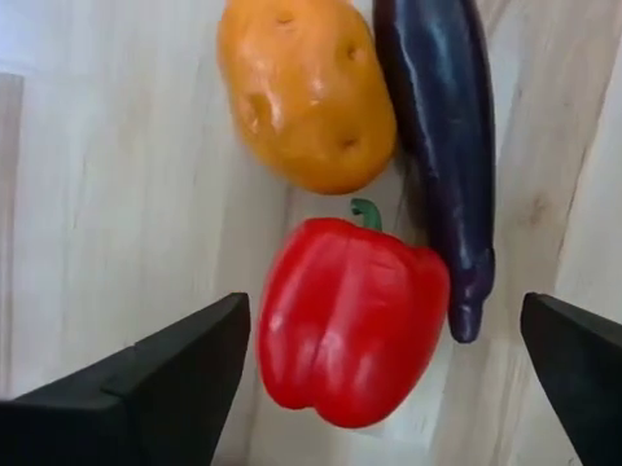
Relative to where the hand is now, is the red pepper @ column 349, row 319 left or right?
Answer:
left
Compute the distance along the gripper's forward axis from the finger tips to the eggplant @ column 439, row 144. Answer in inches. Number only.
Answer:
3.0
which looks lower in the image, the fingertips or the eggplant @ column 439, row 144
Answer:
the fingertips
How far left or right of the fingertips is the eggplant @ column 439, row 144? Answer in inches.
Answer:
1.0 right
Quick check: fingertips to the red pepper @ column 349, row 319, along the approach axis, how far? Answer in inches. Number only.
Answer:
1.0
